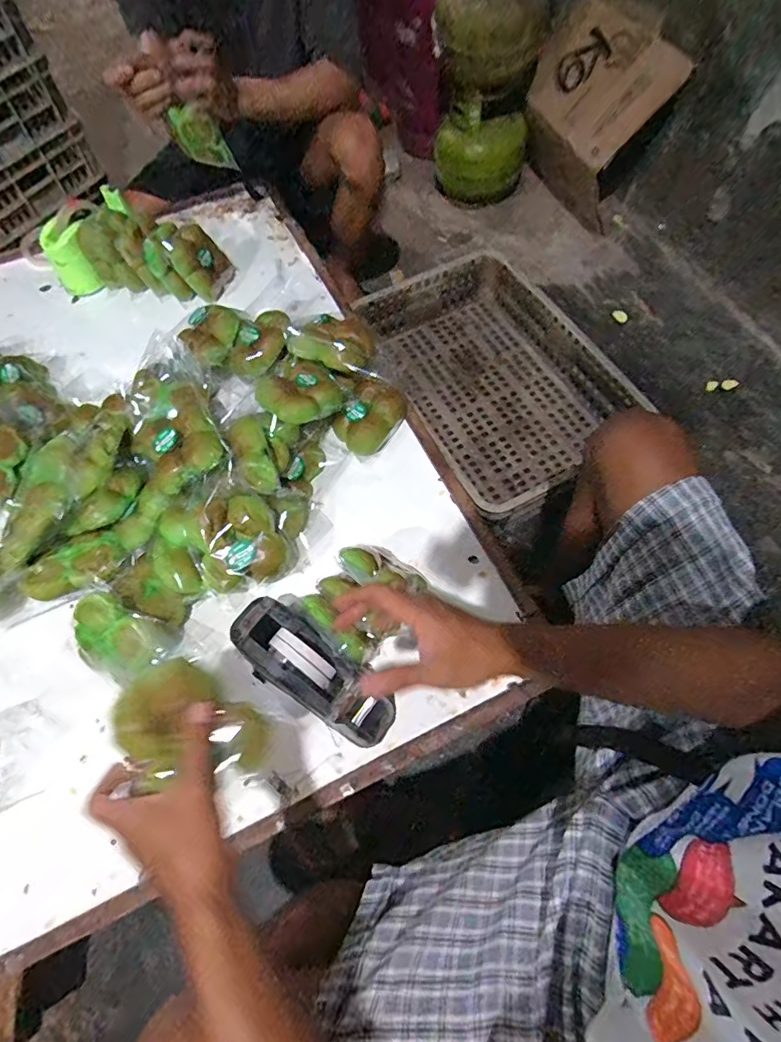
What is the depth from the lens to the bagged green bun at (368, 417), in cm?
77.6
